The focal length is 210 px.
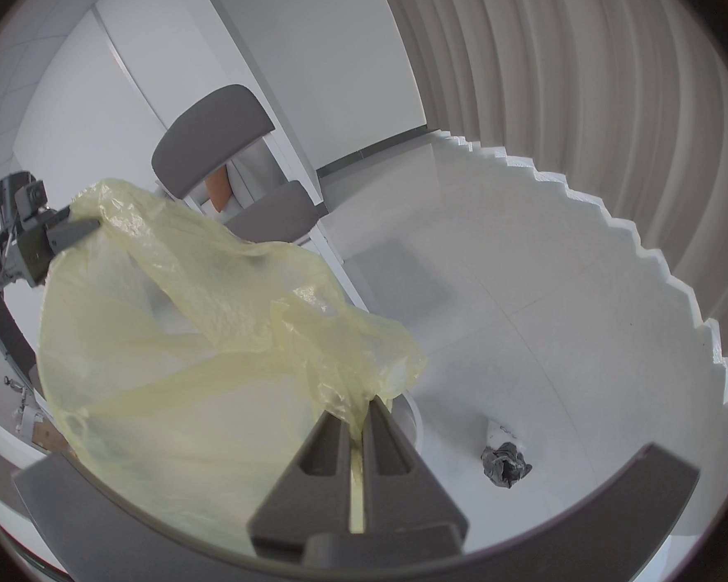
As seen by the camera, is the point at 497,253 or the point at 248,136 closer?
the point at 248,136

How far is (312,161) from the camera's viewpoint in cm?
166.3

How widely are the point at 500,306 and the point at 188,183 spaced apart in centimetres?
104.7

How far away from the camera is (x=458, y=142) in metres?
1.402

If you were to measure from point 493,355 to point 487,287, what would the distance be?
0.230 m

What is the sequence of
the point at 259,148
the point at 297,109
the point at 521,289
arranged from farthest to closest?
the point at 297,109 > the point at 259,148 > the point at 521,289

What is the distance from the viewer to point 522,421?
0.407m

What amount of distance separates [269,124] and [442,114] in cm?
158.6

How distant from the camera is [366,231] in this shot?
1.059m

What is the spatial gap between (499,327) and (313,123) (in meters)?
1.883

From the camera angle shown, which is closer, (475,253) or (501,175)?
(475,253)

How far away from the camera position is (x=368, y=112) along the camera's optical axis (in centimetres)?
145.2

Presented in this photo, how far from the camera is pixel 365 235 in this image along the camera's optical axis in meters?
1.042

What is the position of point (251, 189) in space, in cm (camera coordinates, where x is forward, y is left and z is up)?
(103.4, 63.1, 56.8)

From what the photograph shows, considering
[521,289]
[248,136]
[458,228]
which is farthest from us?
[458,228]

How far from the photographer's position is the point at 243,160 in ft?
3.086

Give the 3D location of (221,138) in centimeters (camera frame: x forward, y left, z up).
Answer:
(45.6, 41.0, 44.5)

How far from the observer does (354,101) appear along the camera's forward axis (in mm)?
1367

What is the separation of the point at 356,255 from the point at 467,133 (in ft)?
4.195

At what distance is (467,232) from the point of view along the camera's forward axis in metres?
0.820

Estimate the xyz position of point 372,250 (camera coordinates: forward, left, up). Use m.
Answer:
(0.956, -0.040, 0.183)

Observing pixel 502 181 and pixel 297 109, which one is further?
pixel 297 109

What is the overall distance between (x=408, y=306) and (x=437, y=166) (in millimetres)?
1066
